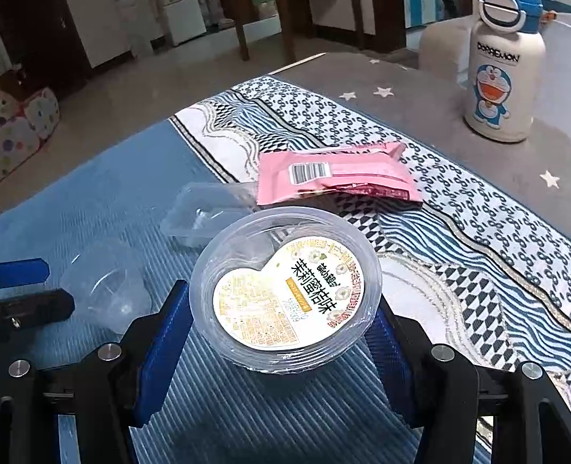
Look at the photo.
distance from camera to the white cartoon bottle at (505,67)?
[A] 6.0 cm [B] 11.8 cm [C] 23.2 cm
C
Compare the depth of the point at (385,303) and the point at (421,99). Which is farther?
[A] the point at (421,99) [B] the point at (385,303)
A
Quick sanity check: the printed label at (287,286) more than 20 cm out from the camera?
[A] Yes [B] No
B
